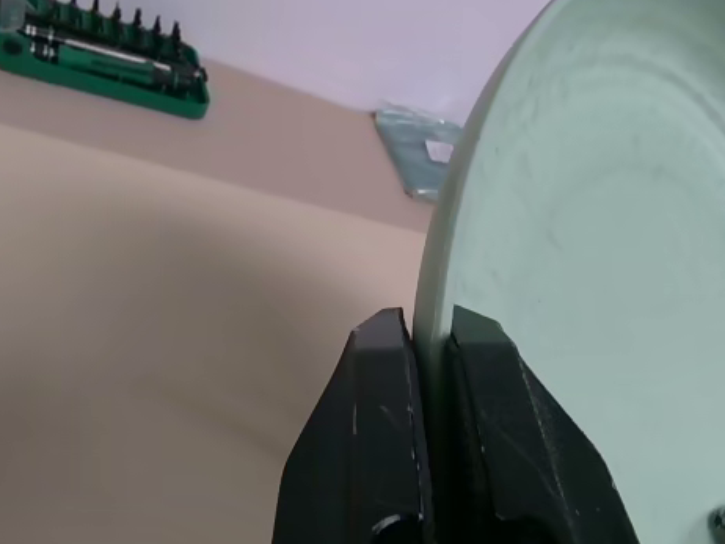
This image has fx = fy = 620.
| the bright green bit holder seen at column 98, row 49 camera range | 458 mm |
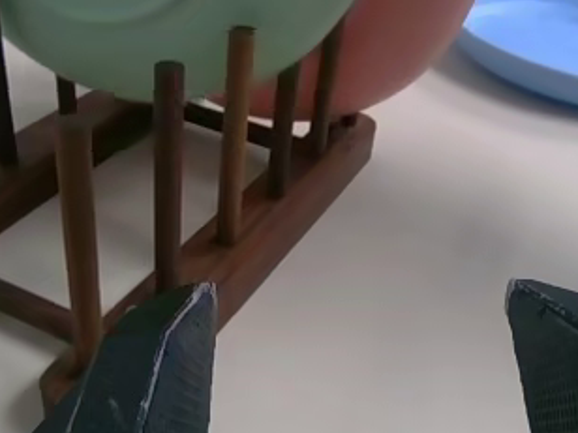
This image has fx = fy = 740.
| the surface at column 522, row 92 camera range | 448 mm |
